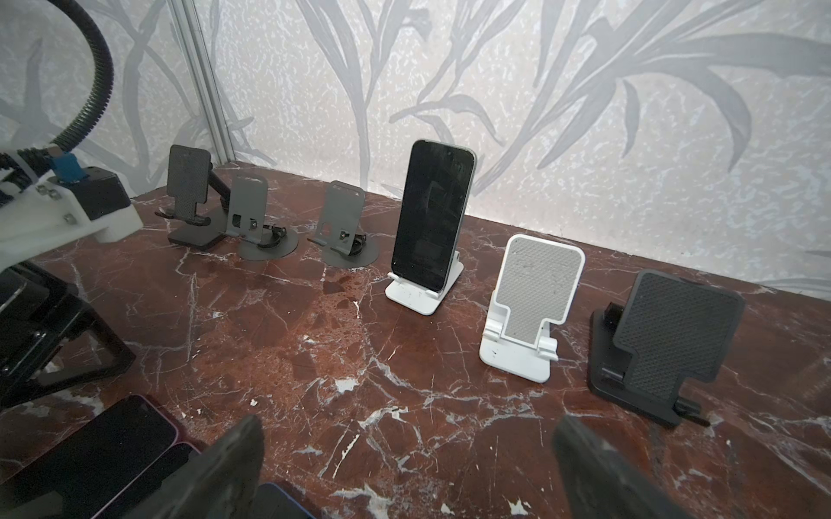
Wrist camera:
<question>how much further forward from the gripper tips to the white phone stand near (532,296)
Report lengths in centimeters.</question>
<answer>Around 17.0 cm to go.</answer>
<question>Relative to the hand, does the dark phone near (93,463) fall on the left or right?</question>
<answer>left</answer>
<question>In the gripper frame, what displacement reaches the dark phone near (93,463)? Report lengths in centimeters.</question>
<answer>Shift 22.4 cm left, 12.5 cm down and 6.1 cm forward.</answer>
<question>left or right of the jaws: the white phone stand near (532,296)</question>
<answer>From what I can see, right.</answer>
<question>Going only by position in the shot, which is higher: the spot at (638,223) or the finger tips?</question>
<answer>In the shot, the spot at (638,223) appears higher than the finger tips.</answer>
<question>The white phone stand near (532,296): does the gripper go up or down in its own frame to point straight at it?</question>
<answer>Move down.</answer>
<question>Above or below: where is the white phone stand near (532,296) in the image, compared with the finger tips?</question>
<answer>The white phone stand near (532,296) appears above the finger tips in the image.</answer>
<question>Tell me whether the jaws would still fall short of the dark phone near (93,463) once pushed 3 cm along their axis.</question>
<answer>yes</answer>
